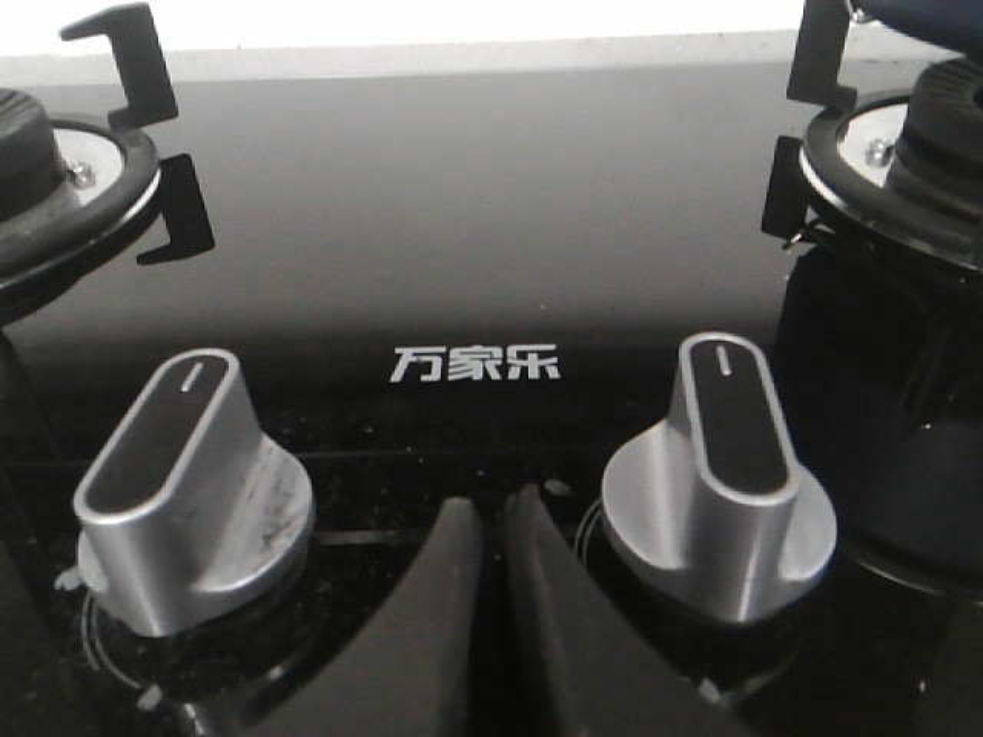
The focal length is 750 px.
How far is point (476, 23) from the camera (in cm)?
51.1
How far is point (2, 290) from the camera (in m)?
0.25
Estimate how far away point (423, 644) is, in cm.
7.4
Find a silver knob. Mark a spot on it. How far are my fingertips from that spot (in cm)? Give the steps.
Where the fingertips would meet: pixel (489, 552), depth ≈ 11.6 cm
Silver knob: pixel (718, 518), depth ≈ 12.3 cm
Forward = object depth - fingertip depth = 12.3 - 11.6 = 0.7 cm
Right of the fingertips ≈ 3.7 cm
Down from the fingertips ≈ -0.4 cm
Distance = √(forward² + right² + down²) = √(0.7² + 3.7² + (-0.4)²) = 3.8 cm
